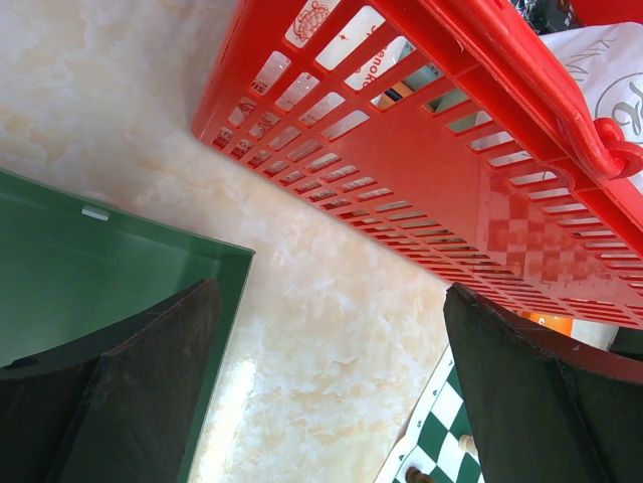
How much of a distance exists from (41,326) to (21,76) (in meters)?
0.158

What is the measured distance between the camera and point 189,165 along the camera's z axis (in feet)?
0.977

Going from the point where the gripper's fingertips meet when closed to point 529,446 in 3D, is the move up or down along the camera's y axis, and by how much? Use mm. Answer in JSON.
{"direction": "down", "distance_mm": 25}

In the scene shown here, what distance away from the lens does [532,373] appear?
83mm

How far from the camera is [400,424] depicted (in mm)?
379

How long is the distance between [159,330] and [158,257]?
0.634ft

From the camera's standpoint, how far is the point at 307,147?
0.802 feet

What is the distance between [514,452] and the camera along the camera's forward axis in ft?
0.301

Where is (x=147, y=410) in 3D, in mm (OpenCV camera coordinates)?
(-44, 41, 95)

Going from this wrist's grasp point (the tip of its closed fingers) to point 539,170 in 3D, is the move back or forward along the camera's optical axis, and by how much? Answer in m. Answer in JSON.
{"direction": "forward", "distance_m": 0.023}

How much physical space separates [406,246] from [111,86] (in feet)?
0.873

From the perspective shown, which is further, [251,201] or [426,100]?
[251,201]

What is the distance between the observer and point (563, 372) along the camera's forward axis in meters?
0.073

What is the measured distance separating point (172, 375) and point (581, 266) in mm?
259

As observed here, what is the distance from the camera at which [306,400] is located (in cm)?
32.9

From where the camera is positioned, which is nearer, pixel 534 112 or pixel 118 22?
pixel 534 112

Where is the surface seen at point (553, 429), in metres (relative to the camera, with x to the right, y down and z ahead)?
(0.044, 0.036, 0.076)

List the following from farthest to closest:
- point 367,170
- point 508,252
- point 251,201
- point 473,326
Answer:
1. point 251,201
2. point 508,252
3. point 367,170
4. point 473,326

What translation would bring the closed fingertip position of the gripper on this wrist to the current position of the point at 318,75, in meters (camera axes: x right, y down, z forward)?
(-0.004, -0.092, 0.022)

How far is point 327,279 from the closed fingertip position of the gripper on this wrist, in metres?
0.203

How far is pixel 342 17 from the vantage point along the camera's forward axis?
133 millimetres

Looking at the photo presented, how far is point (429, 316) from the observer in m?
0.417

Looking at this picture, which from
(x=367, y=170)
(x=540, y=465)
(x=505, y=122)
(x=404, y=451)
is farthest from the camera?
(x=404, y=451)

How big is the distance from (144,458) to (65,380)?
1.55 inches

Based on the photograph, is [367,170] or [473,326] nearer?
[473,326]

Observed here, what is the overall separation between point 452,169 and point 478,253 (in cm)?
12.4

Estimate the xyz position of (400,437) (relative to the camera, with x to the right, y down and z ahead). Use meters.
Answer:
(0.071, 0.188, 0.377)
